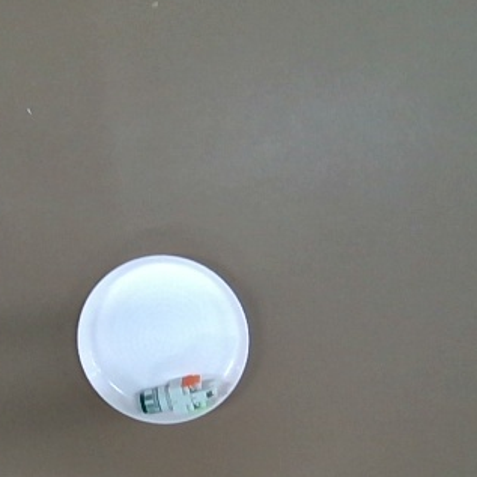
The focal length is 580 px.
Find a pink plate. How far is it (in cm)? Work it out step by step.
Location: (163, 336)
Edges: (102, 279), (223, 400)
Span in pixels = sqrt((223 - 102)**2 + (400 - 279)**2) = 171 px
Actual span ~ 18.3 cm
Distance = focal length * actual span / span in pixels = 580 * 18.3 / 171 = 62.1 cm
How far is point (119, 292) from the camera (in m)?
0.628
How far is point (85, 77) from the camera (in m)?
0.598
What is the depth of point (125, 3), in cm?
58.3
